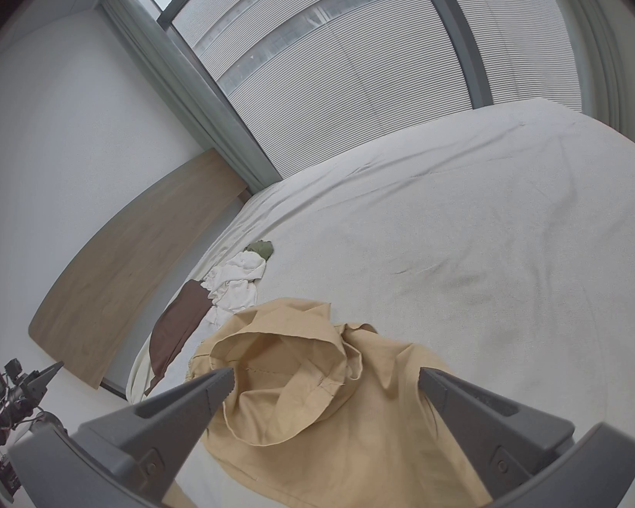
1. How far off is the point at <251, 403> from the point at <222, 240>?
A) 2721 mm
B) 1564 mm
C) 899 mm
D) 4736 mm
C)
2. Which one is farther, camera-wise: the point at <327, 132> or the point at <222, 240>?
A) the point at <327, 132>
B) the point at <222, 240>
A)
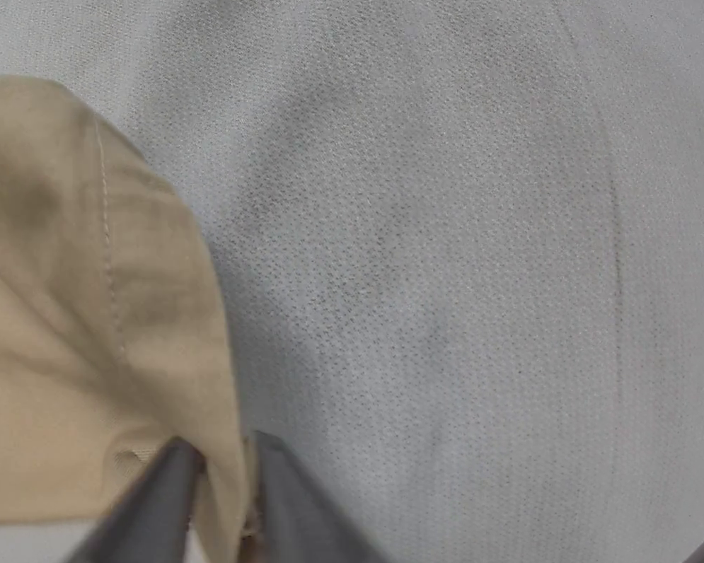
3. How far off is the point at <417, 308> from the point at <236, 335>?
A) 28 mm
B) 15 mm
C) 95 mm
D) 52 mm
D)
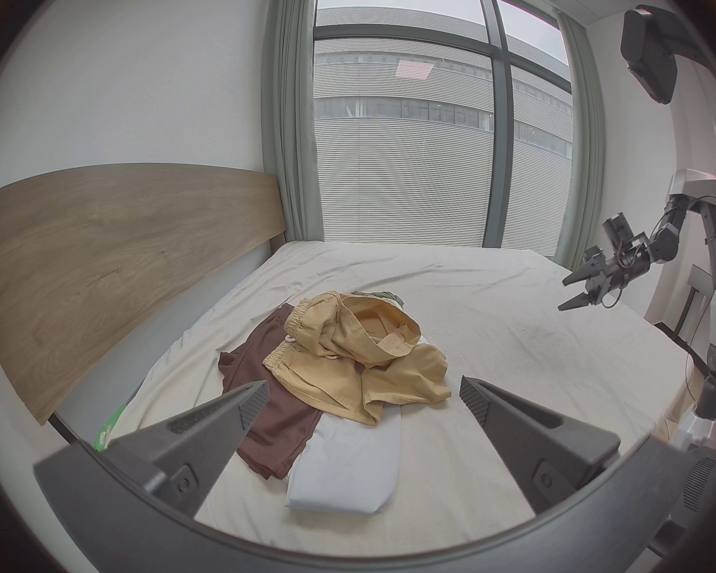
4. How far off is the point at <492, 377> from the point at <252, 348>?
A) 515 mm
B) 914 mm
A)
